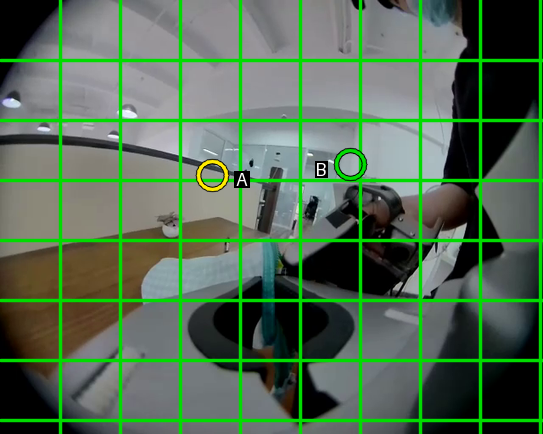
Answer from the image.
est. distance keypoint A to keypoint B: 10.9 ft
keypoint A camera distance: 1.9 ft
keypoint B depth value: 8.9 ft
